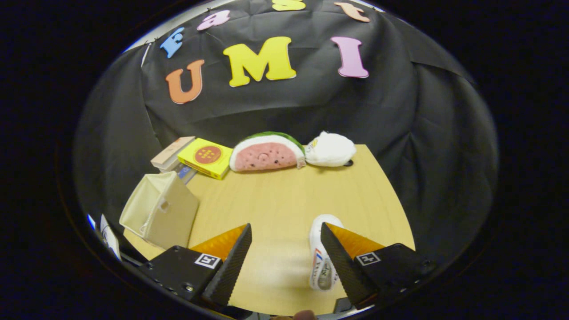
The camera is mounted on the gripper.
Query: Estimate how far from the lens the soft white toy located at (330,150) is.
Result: 0.494 m
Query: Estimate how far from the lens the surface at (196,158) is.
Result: 0.549 m
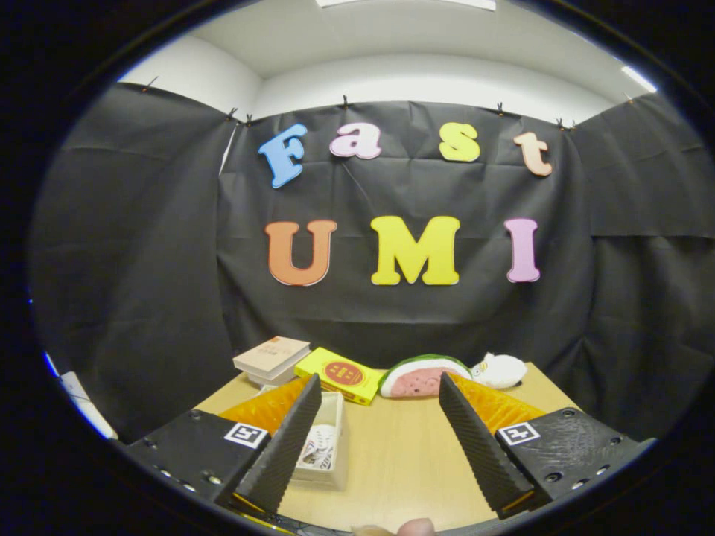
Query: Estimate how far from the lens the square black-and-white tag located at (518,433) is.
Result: 0.051 m
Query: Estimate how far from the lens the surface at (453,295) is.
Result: 0.931 m
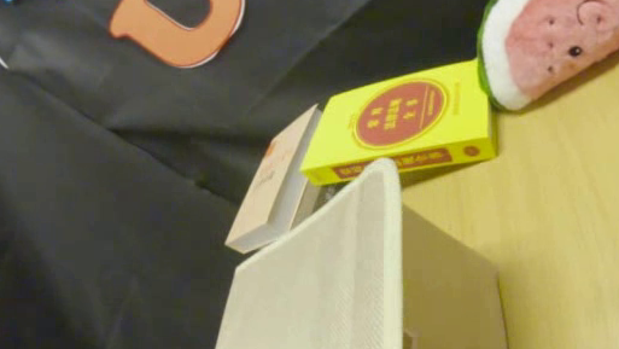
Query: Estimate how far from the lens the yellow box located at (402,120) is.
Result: 0.494 m
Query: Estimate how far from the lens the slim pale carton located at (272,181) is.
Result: 0.633 m
